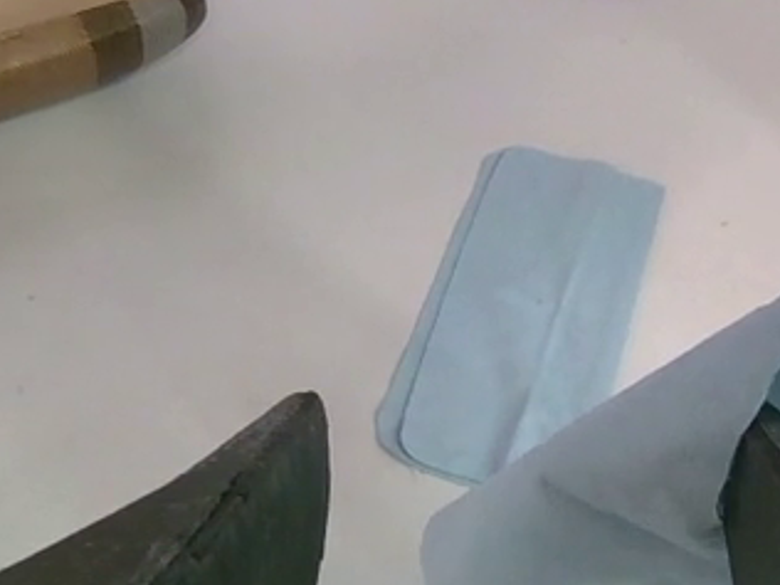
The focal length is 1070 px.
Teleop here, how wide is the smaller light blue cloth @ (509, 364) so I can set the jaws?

Best guess: 68 millimeters.

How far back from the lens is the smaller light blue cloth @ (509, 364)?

Looks like 353 millimeters.

